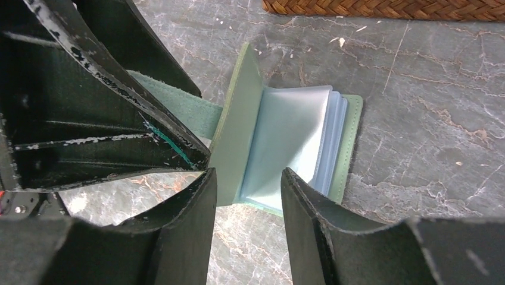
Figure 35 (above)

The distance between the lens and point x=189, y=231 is 0.076 m.
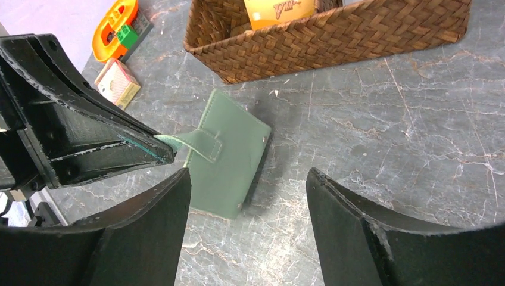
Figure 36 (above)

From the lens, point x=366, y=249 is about 0.071 m away.
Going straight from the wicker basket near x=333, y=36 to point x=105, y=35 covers 0.494 m.
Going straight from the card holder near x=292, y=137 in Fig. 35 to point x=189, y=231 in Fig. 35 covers 0.139 m.
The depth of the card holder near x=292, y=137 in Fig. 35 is 0.202 m.
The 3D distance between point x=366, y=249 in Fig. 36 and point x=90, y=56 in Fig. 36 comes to 0.686 m.
